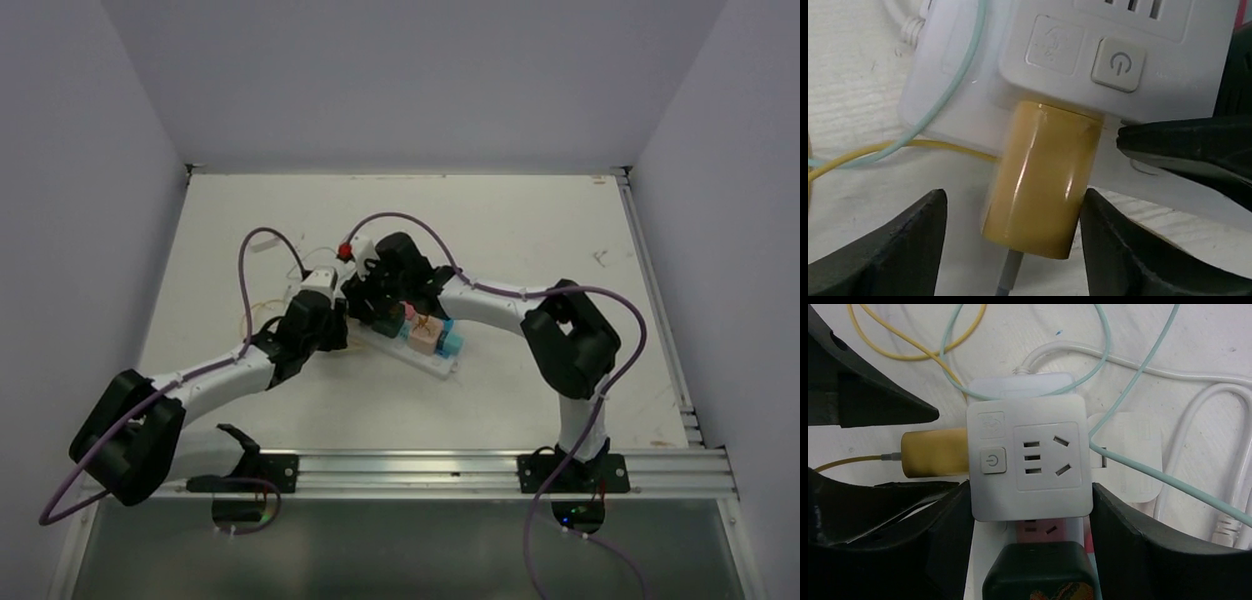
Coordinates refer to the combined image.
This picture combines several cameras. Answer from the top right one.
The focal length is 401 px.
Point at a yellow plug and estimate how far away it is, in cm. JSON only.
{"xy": [1040, 179], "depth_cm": 11.6}
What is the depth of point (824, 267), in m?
0.081
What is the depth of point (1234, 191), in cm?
10.3
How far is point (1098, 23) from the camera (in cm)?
10.4
